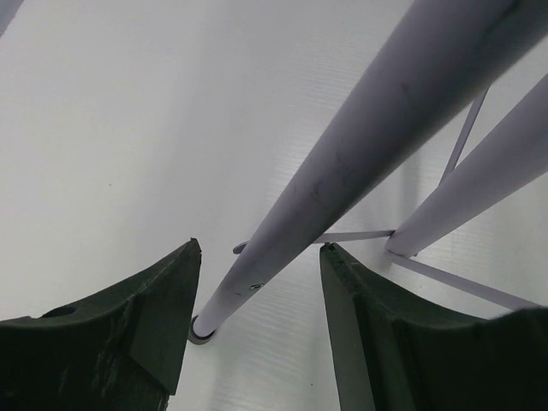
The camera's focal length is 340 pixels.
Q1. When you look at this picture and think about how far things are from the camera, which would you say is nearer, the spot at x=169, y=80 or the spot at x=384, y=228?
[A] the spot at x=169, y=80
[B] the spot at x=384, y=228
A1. B

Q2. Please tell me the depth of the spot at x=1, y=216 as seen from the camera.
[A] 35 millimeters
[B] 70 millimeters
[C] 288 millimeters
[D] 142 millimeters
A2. C

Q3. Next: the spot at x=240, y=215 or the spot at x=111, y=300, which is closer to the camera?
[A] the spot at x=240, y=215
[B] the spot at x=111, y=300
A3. B

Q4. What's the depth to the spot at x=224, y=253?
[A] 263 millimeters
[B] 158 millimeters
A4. A

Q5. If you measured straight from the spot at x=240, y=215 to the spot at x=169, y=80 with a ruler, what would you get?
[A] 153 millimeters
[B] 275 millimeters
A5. A

